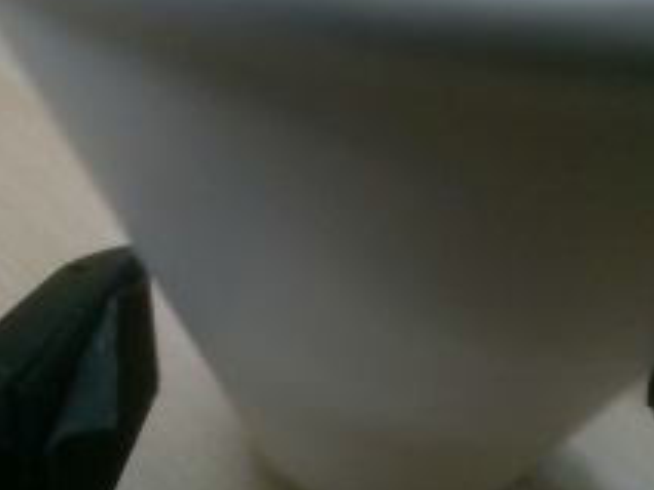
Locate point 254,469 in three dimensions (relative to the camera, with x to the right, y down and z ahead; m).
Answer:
(-0.013, 0.041, 0.123)

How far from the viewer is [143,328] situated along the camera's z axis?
3.33 inches

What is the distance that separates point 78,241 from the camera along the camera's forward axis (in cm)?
15.7

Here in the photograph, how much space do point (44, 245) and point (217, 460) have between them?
68mm

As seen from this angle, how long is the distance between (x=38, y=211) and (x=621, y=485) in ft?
0.457

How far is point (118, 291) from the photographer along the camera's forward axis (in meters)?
0.080

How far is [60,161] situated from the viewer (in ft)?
0.564

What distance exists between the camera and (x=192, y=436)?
0.420ft

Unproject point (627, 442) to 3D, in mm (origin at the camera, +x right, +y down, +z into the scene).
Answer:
(56, 37, 123)

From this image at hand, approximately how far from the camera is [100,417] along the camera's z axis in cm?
6.9

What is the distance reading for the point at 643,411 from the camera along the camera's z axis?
4.96 inches

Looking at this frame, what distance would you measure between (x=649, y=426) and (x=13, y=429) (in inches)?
4.35

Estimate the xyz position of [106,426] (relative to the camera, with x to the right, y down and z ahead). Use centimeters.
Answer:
(-2.2, 1.8, 6.8)

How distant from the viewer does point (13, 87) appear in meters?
0.189

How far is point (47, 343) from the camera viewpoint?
6.9 cm
